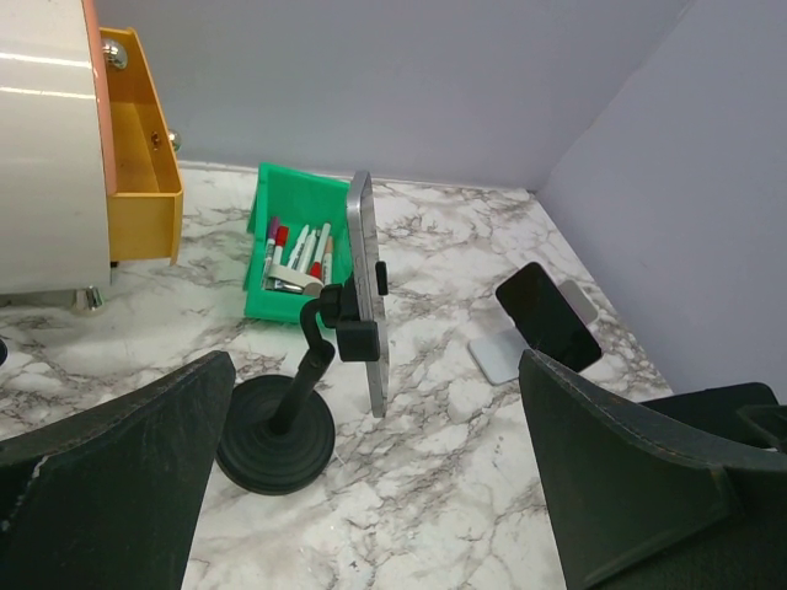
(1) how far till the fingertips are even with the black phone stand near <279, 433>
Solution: About 10.4 cm.
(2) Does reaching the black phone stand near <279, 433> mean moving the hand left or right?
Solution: Left.
